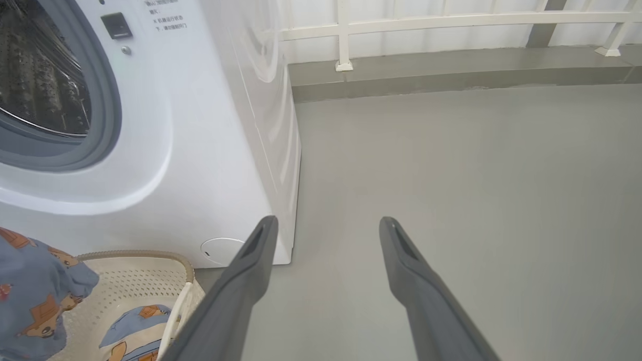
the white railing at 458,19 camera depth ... 1035 mm
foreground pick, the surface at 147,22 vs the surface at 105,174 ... The surface at 147,22
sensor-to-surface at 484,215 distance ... 607 mm
